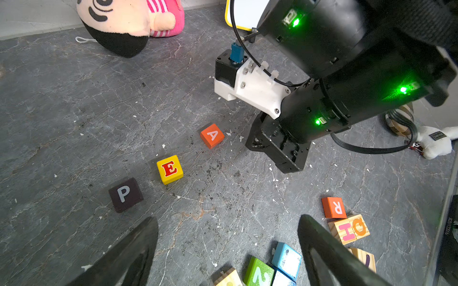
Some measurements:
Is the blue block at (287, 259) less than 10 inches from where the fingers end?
yes

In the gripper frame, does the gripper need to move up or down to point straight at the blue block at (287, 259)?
down

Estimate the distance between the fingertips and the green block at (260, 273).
15.6 centimetres

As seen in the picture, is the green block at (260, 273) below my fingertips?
yes

